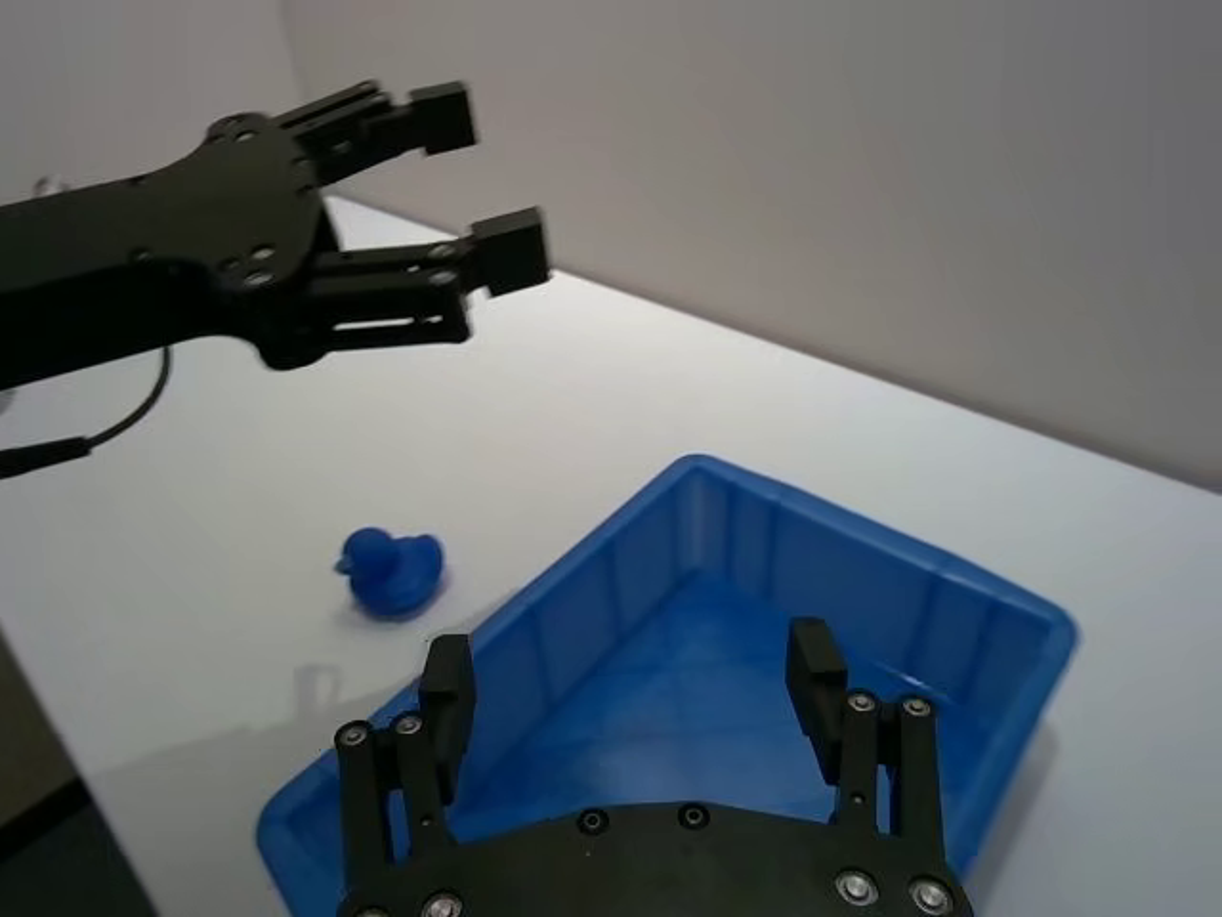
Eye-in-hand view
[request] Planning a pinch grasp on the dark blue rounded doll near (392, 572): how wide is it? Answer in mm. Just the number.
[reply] 53
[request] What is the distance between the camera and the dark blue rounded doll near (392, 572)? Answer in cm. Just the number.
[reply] 38.2
